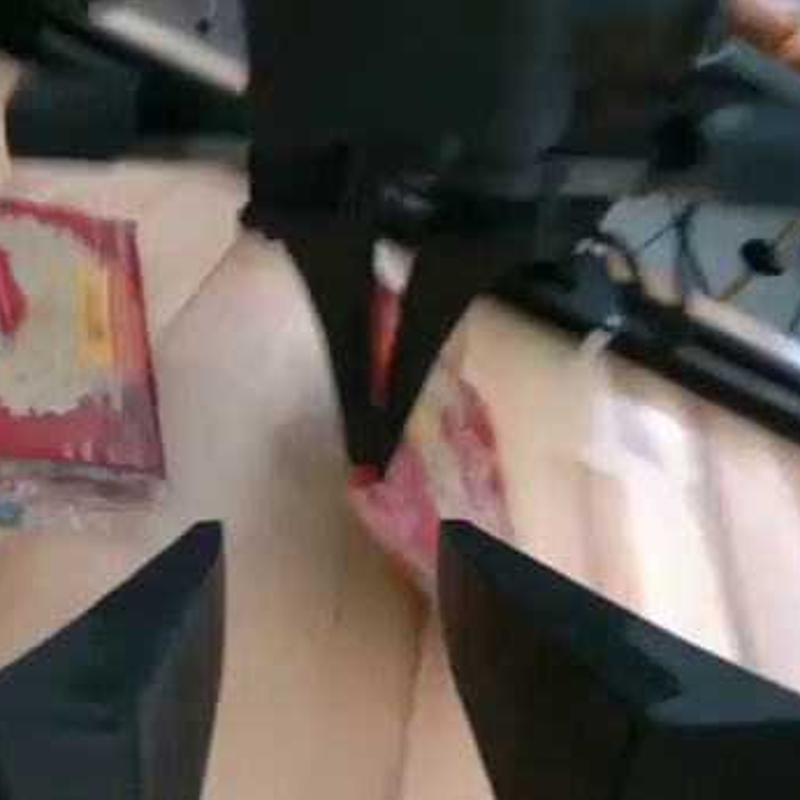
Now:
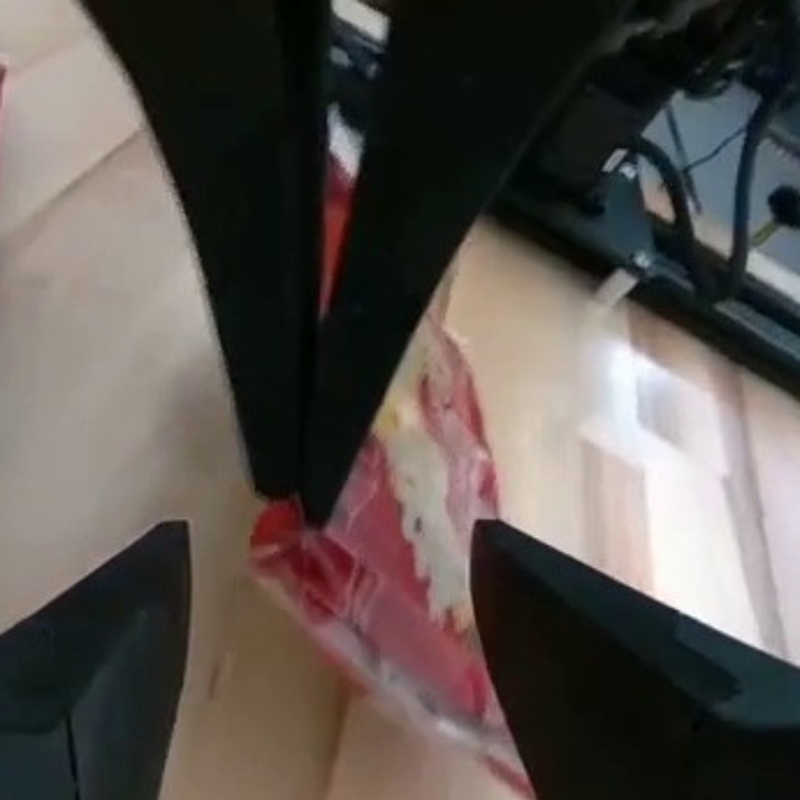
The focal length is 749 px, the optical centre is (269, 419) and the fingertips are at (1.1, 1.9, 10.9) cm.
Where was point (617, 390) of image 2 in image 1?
[602, 422]
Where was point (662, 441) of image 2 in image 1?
[639, 459]
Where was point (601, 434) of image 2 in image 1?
[590, 455]
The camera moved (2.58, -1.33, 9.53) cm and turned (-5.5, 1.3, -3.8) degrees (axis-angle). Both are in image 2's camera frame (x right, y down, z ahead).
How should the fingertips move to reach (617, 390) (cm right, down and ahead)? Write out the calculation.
In image 1: (602, 422)
Lens distortion: small
Corrected for the turn = (602, 422) rotated by (5.5, -1.3, 3.8) degrees = (584, 372)
Parallax in x = 584 − 617 = -33 px
Pixels from centre = 584 − 269 = 315 px
Depth = (focal length × move right − pixels from centre × move ahead) ÷ parallax = (749 × 2.58 − 315 × 9.53) ÷ (-33) = (1932.42 − 3001.95) ÷ (-33) = -1069.53 ÷ (-33) = 32.4 cm
Right of the camera ≈ 15.2 cm
Down from the camera ≈ -1.3 cm
Offset = (right, down, depth) − fingertips = (15.2, -1.3, 32.4) − (1.1, 1.9, 10.9) = (14.1, -3.2, 21.5) cm
Between the fingers? no
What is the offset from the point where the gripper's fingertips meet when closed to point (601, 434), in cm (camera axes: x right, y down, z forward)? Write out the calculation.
In image 1: (590, 455)
Lens distortion: small
Corrected for the turn = (590, 455) rotated by (5.5, -1.3, 3.8) degrees = (569, 404)
Parallax in x = 569 − 601 = -32 px
Pixels from centre = 569 − 269 = 300 px
Depth = (focal length × move right − pixels from centre × move ahead) ÷ parallax = (749 × 2.58 − 300 × 9.53) ÷ (-32) = (1932.42 − 2859) ÷ (-32) = -926.58 ÷ (-32) = 29.0 cm
Right of the camera = (x − centre x) × depth ÷ focal length = (601 − 269) × 29.0 ÷ 749 = 12.9 cm
Down from the camera = (y − centre y) × depth ÷ focal length = (434 − 419) × 29.0 ÷ 749 = 0.6 cm
Offset = (right, down, depth) − fingertips = (12.9, 0.6, 29.0) − (1.1, 1.9, 10.9) = (11.8, -1.3, 18.1) cm
Between the fingers? no
